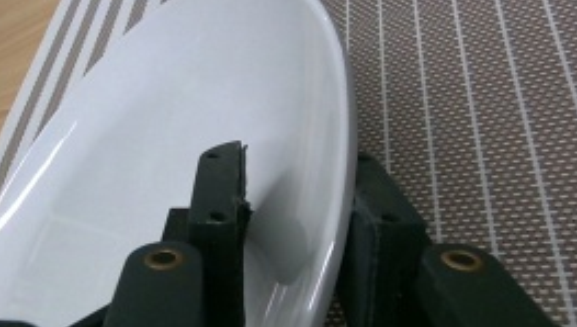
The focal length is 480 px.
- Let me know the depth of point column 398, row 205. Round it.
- Its depth is about 8 cm.
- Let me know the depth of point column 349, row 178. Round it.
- Its depth is about 8 cm.
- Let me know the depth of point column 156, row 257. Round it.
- Its depth is about 7 cm.
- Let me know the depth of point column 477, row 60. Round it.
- Its depth is about 16 cm.
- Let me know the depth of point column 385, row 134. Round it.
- Its depth is about 16 cm.
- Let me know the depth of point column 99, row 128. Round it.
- Its depth is about 21 cm.
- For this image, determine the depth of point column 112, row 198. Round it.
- Looks like 19 cm.
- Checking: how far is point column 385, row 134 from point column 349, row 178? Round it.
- Roughly 7 cm.
